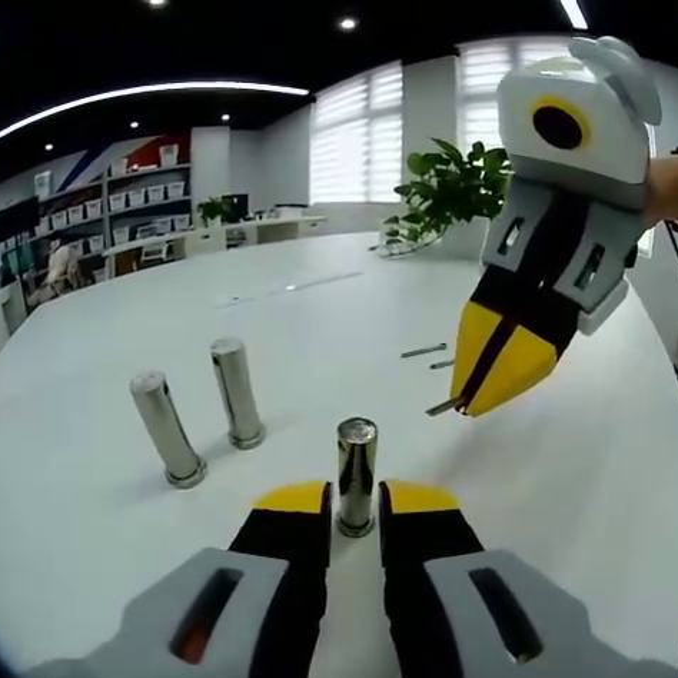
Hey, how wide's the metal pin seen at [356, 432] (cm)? Around 1.3 cm, I'd say.
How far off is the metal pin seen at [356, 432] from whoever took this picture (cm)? I'd estimate 9.9 cm.
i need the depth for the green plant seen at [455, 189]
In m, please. That's 0.697 m.
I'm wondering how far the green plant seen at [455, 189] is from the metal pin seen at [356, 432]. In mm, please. About 803 mm, straight-line.
